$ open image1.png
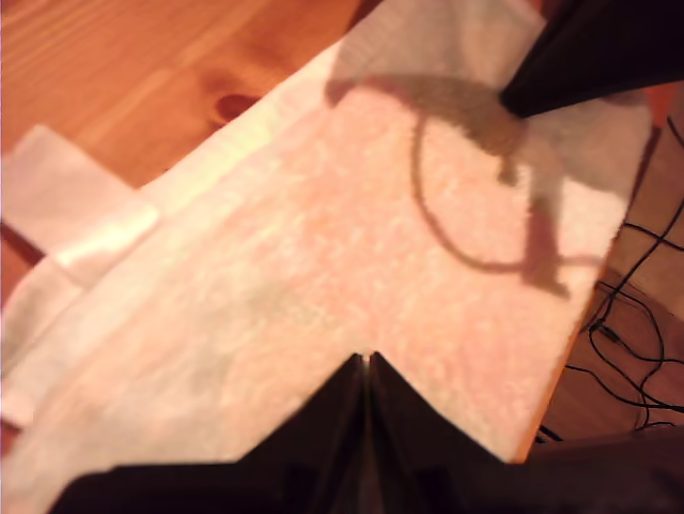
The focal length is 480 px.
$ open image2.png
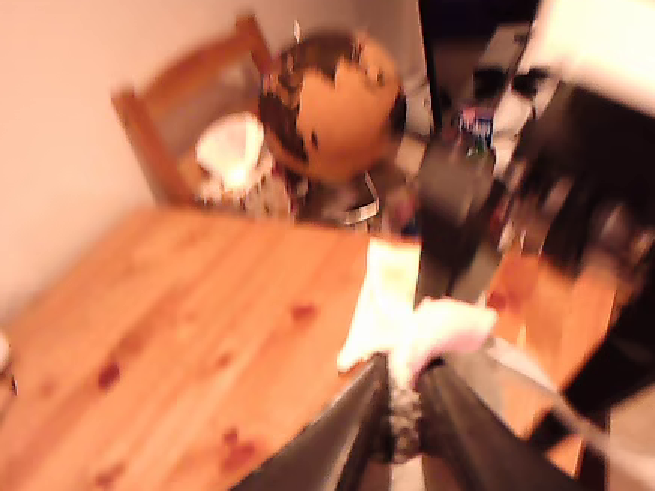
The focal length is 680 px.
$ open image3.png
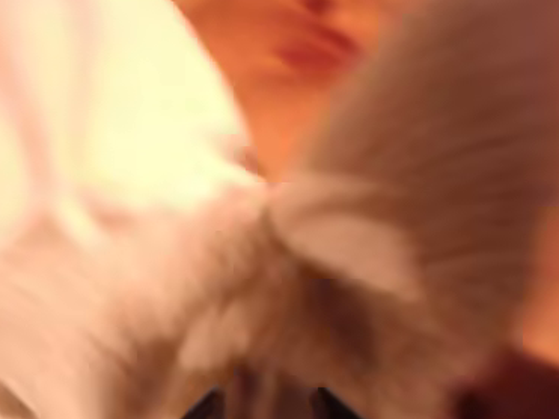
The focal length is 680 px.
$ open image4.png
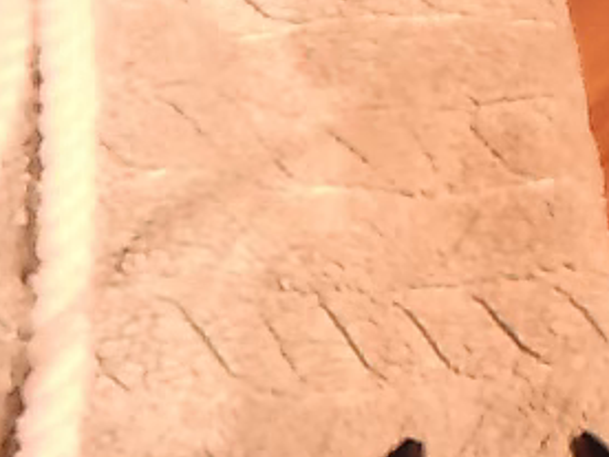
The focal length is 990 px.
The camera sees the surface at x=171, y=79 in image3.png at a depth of 30 cm.
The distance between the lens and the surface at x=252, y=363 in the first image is 13 cm.
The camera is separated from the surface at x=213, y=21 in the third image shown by 32 cm.
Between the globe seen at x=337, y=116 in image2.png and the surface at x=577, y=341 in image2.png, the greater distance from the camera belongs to the globe seen at x=337, y=116 in image2.png.
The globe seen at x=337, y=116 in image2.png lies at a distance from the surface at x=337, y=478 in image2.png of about 98 cm.
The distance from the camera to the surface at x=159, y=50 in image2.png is 110 cm.
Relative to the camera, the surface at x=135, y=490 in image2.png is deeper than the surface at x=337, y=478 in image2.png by 59 cm.
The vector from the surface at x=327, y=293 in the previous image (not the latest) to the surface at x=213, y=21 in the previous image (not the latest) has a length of 14 cm.
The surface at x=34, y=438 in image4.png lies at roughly 20 cm from the camera.
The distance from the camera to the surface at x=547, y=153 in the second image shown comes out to 22 cm.
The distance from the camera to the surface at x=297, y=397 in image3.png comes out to 25 cm.
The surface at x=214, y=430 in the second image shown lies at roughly 71 cm from the camera.
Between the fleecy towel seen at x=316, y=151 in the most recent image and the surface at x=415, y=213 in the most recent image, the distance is 3 cm.
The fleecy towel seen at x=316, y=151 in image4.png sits 23 cm from the camera.
